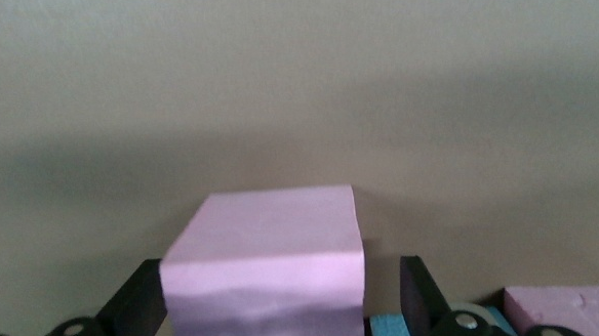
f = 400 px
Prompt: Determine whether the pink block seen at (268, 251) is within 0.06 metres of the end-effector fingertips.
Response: Yes.

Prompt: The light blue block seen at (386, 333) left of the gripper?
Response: No.

